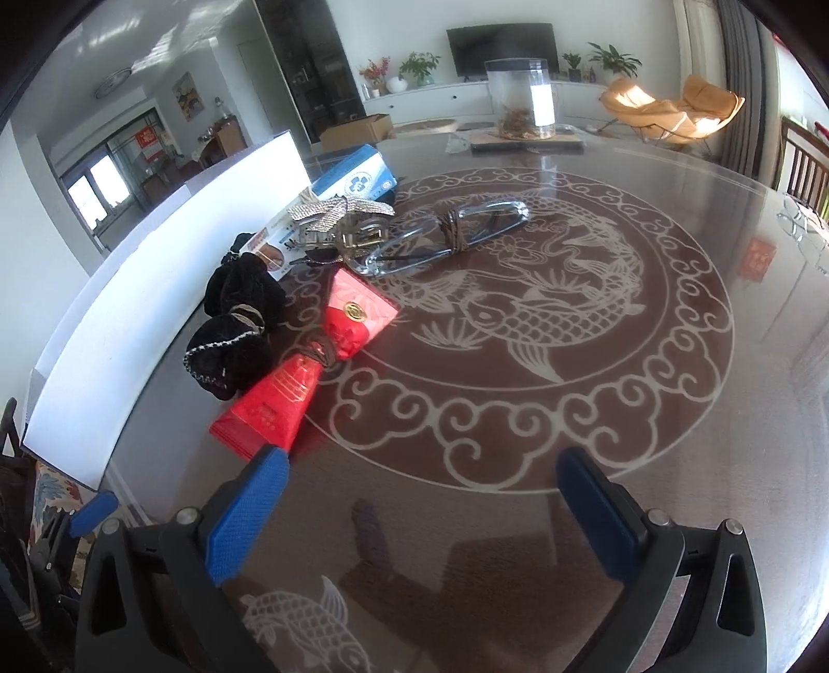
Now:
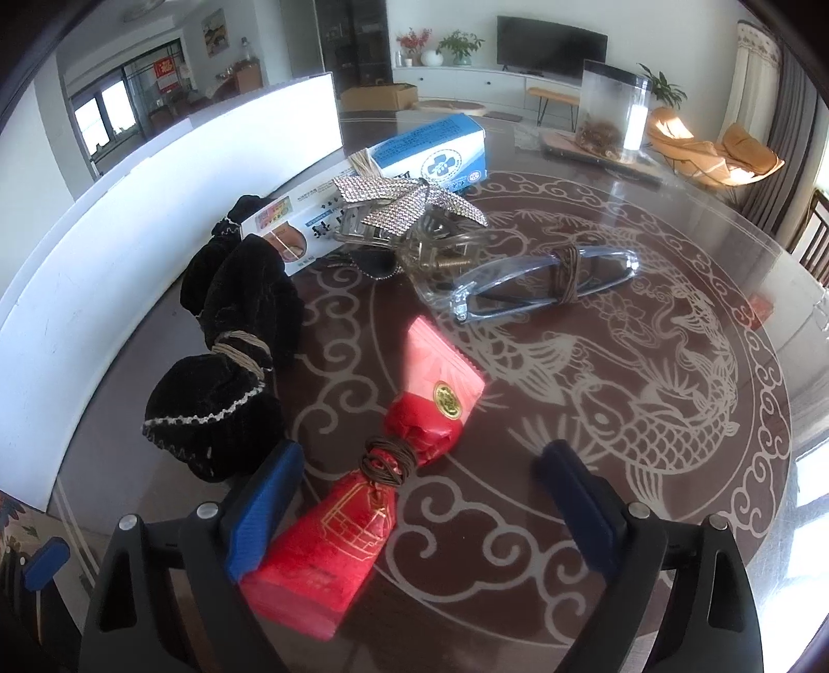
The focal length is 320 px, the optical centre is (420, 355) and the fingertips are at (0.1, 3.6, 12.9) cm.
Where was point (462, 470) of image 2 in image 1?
[377, 361]
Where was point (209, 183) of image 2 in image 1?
[214, 231]
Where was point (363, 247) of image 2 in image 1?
[315, 248]
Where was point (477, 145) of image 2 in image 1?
[378, 164]
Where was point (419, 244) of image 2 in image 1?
[343, 235]
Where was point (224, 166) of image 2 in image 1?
[221, 219]
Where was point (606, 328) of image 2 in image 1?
[495, 259]
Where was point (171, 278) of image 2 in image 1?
[196, 302]
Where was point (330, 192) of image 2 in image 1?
[289, 218]
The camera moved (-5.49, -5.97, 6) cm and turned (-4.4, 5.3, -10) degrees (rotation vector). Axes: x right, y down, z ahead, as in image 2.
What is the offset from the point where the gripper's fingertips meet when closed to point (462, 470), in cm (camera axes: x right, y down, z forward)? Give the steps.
Match in image 1: (377, 361)
Lens distortion: small
Corrected for the turn = (377, 361) rotated by (4.4, -5.3, 10) degrees = (348, 326)
Shift in y = 326 - 470 = -144 px
Pixels from centre = 326 - 355 = -29 px
Depth = (focal length * move down - pixels from centre * move ahead) / shift = (320 * (-5.97) - (-29) * 6) / (-144) = (-1910.4 - (-174)) / (-144) = -1736.4 / (-144) = 12.1 cm
Right of the camera ~ 1.7 cm
Down from the camera ~ 4.6 cm
From the fingertips = (right, down, depth) - fingertips = (1.7, 4.6, 12.1) - (0.1, 3.6, 12.9) = (1.6, 1.0, -0.8) cm
Between the fingers? yes
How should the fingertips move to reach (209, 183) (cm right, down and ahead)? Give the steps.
Match in image 1: (214, 231)
Lens distortion: too large to triangulate
Depth by eye ~ 18.7 cm
Right of the camera ~ -16.9 cm
Down from the camera ~ -13.8 cm
From the fingertips = (right, down, depth) - fingertips = (-16.9, -13.8, 18.7) - (0.1, 3.6, 12.9) = (-17.0, -17.4, 5.8) cm
Between the fingers? no
